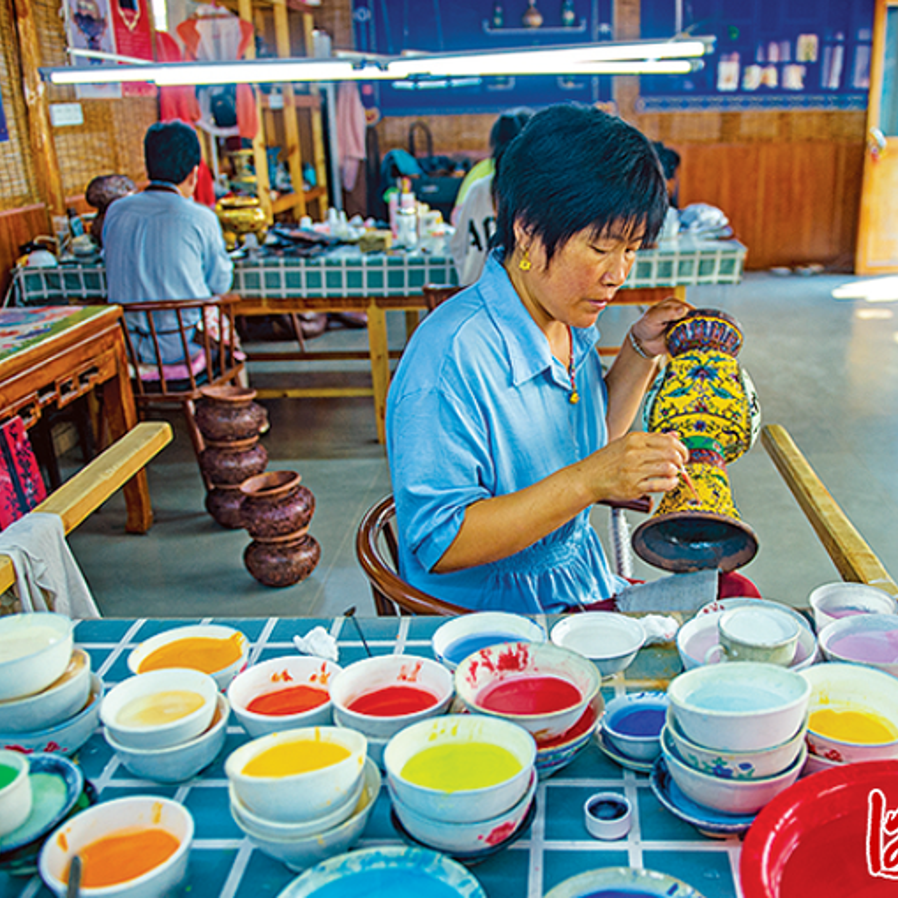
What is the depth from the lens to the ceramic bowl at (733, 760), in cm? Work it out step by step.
Opposite edges: (660, 734), (800, 749)
Physical size across the view ≈ 13.3 cm
Apparent size = √((800 - 660)² + (749 - 734)²) = 141 px
Focal length ≈ 900 px
Depth = focal length × physical size / apparent size = 900 × 13.3 / 141 = 84.9 cm
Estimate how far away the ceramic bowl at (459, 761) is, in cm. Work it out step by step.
Opposite edges: (384, 762), (535, 762)
Physical size across the view ≈ 14.9 cm
Apparent size = 535 - 384 = 151 px
Depth = focal length × physical size / apparent size = 900 × 14.9 / 151 = 88.8 cm
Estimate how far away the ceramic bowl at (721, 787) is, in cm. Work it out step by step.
Opposite edges: (660, 745), (805, 760)
Physical size across the view ≈ 13.9 cm
Apparent size = √((805 - 660)² + (760 - 745)²) = 146 px
Depth = focal length × physical size / apparent size = 900 × 13.9 / 146 = 85.7 cm
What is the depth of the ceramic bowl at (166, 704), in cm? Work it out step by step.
Opposite edges: (100, 718), (218, 694)
Physical size across the view ≈ 13.5 cm
Apparent size = √((218 - 100)² + (718 - 694)²) = 120 px
Depth = focal length × physical size / apparent size = 900 × 13.5 / 120 = 101.2 cm
